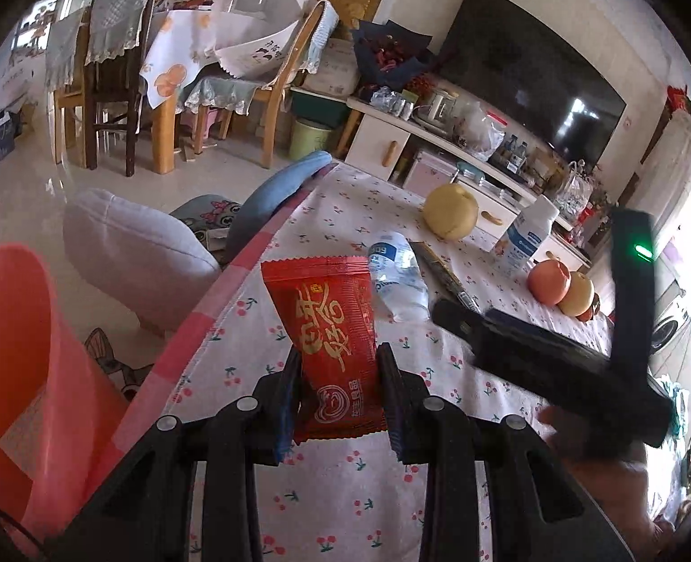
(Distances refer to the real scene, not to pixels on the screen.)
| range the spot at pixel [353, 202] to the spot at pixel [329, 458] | 12.1 in |
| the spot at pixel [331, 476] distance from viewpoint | 5.2 in |
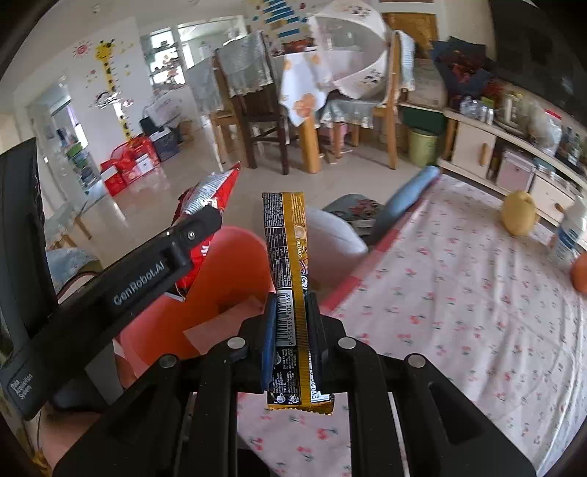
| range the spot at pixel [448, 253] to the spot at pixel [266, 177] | 53.3 in |
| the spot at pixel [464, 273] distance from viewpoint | 9.6 in |
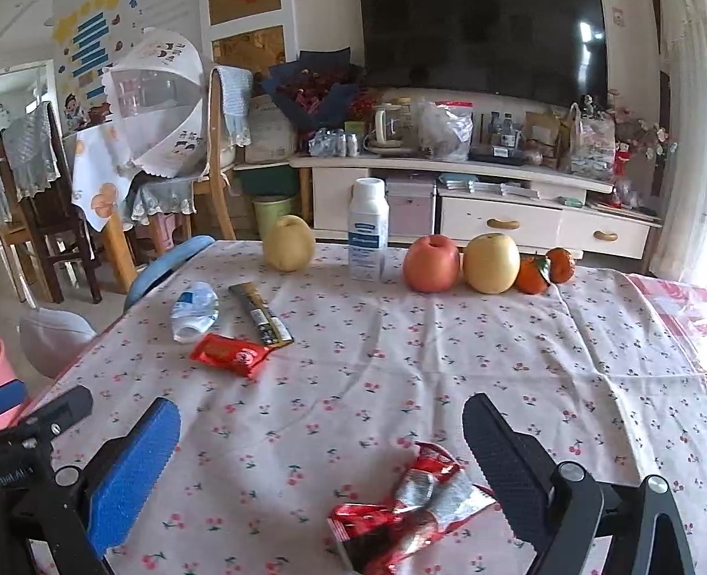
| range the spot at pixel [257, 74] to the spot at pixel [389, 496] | 74.0 in |
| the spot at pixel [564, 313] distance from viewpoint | 16.0 in |
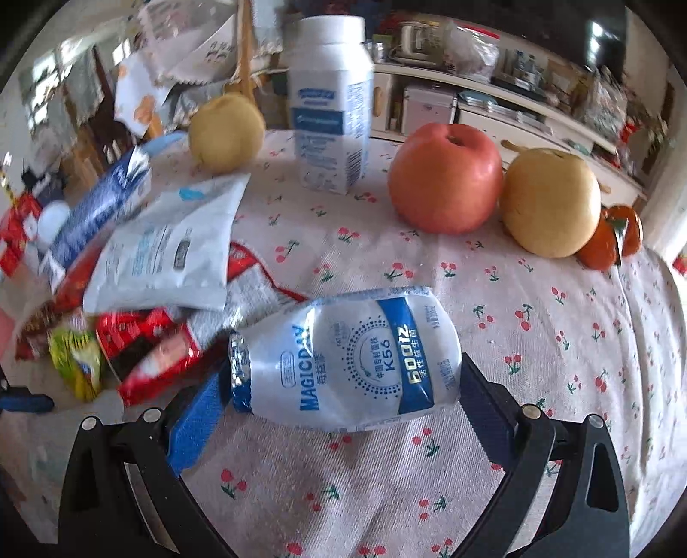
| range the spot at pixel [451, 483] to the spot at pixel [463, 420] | 1.2 in |
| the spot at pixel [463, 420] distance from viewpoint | 3.8 in |
